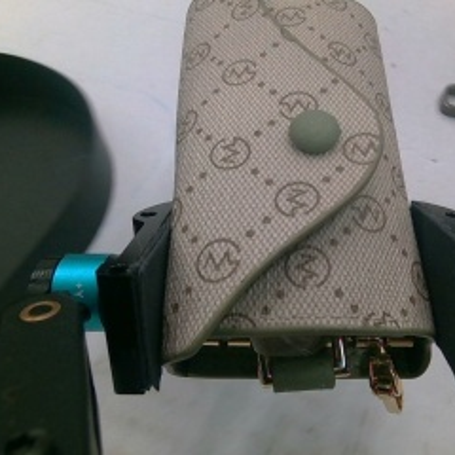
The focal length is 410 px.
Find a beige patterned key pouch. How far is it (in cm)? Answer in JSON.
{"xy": [294, 272], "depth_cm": 7.4}
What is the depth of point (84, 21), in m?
0.308
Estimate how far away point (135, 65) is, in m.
0.274
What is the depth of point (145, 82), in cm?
26.3
